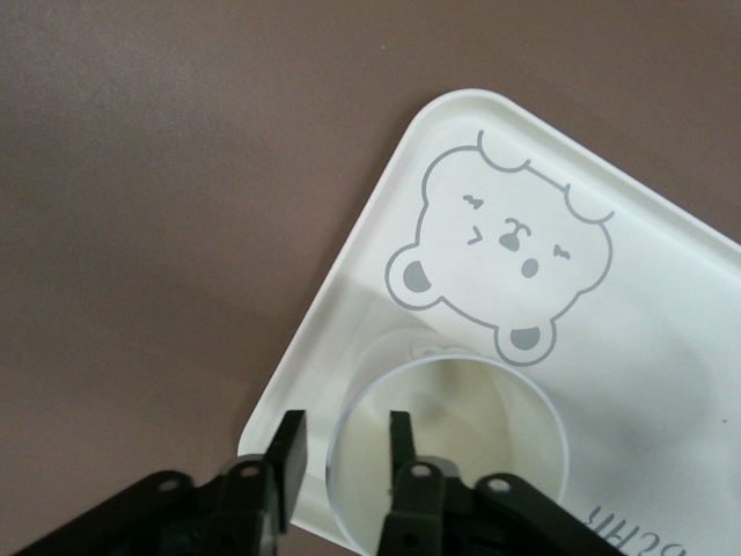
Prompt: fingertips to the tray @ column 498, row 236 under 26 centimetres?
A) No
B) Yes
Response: B)

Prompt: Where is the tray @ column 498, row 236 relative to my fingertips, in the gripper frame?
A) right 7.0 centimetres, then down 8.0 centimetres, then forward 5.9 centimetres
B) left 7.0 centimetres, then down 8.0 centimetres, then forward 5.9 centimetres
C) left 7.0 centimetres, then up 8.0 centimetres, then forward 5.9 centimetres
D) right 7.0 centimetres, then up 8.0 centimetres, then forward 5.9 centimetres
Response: D)

